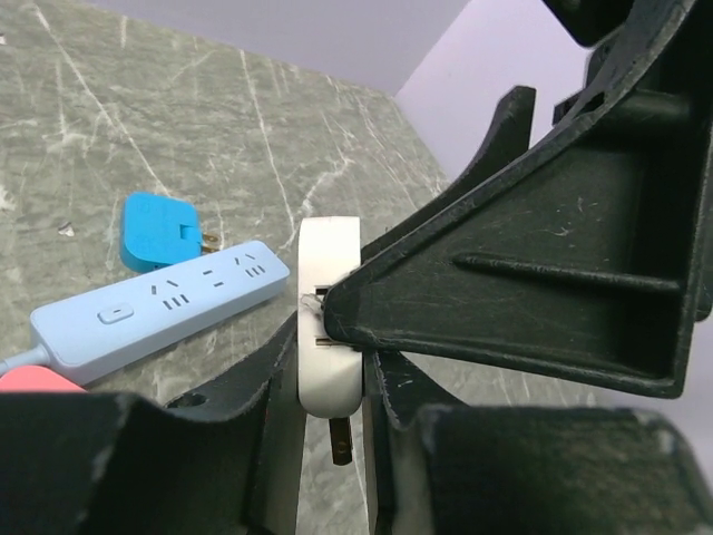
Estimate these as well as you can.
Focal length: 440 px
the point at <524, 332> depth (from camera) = 10.5 centimeters
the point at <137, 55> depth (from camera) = 44.9 centimeters
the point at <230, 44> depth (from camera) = 57.4 centimeters
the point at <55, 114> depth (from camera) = 34.6 centimeters
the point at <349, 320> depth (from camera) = 10.6 centimeters
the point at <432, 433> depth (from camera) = 3.3 centimeters
